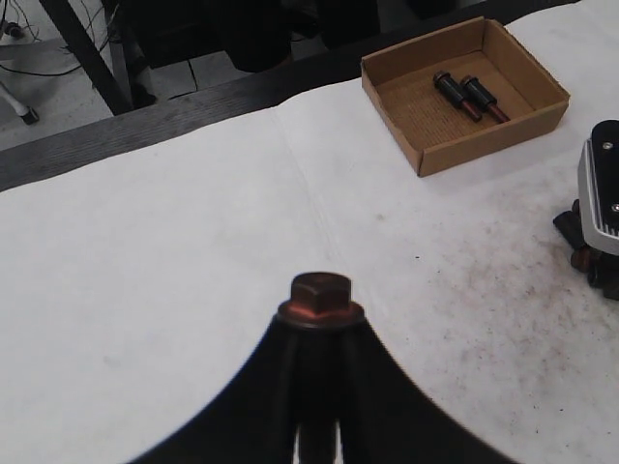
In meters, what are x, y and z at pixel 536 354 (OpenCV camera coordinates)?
(0.173, 0.110, 0.370)

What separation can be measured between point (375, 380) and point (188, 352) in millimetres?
351

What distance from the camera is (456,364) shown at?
1.221ft

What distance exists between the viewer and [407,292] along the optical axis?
0.41m

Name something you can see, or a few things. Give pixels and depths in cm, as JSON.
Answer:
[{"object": "cardboard box", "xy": [493, 132], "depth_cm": 45.1}, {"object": "bolt", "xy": [319, 293], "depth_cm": 10.8}]

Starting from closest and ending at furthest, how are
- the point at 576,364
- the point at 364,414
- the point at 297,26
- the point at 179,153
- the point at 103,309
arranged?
1. the point at 364,414
2. the point at 576,364
3. the point at 103,309
4. the point at 179,153
5. the point at 297,26

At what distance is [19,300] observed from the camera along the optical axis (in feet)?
1.47

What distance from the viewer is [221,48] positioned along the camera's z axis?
176.1 cm

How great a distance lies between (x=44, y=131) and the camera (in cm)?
159.7

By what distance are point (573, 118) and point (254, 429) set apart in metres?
0.53

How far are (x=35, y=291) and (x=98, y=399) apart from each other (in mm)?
132

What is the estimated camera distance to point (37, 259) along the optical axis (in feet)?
1.55

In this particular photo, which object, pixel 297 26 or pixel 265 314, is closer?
pixel 265 314

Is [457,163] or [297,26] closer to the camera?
[457,163]

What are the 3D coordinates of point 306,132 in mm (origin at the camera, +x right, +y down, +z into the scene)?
(-5, -86, 525)

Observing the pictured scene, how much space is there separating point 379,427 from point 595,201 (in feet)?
0.89

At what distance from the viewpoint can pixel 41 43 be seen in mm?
1885

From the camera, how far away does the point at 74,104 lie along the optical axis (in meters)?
1.66
